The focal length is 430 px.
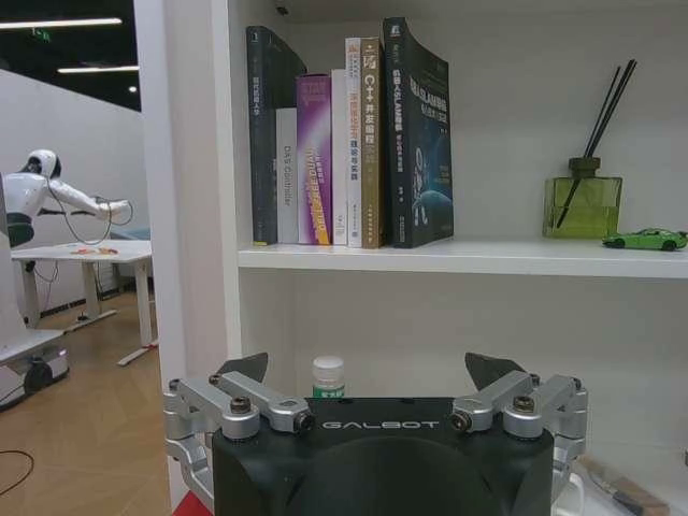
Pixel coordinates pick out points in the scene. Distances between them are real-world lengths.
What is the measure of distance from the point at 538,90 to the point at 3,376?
2768 mm

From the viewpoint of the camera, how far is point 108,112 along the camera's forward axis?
14.169ft

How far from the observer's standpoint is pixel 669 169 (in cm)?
61.4

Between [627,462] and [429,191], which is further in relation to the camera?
[627,462]

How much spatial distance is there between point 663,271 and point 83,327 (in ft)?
13.483

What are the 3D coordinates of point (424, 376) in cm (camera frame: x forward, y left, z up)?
(71.2, -13.3, -19.2)

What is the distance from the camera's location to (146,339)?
306.3cm

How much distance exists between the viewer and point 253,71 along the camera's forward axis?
48.9 centimetres

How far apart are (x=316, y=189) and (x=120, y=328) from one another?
3662mm

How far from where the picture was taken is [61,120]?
400.8cm

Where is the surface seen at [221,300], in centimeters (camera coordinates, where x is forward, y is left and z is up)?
(75.4, 22.1, -6.7)

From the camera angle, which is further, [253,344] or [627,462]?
[627,462]

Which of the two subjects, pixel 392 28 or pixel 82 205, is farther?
pixel 82 205

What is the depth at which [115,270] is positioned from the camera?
15.027 feet

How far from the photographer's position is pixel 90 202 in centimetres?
229.9

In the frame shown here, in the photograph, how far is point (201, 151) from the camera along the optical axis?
2.348 feet

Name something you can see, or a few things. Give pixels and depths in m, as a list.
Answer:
- reed diffuser (582,204): 0.601 m
- tiny green toy car (645,239): 0.482 m

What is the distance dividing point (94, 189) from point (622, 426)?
4.265 metres
